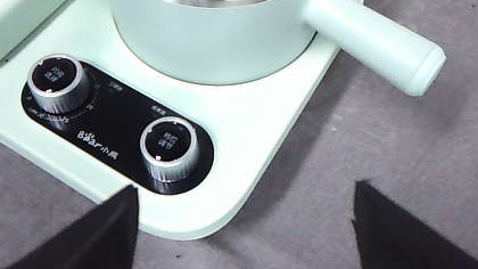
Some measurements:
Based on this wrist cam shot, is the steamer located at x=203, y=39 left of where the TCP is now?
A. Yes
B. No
A
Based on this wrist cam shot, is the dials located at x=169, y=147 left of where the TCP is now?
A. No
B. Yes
B
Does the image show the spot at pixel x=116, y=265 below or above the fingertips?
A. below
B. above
A
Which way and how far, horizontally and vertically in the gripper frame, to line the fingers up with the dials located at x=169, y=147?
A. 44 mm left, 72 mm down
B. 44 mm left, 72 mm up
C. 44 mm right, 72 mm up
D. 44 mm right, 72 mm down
A
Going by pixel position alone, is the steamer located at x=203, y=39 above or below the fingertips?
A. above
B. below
A
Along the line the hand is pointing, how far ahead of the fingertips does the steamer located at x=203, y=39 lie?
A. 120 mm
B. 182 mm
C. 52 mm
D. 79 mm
B
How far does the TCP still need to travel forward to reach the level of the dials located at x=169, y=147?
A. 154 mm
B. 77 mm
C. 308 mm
A
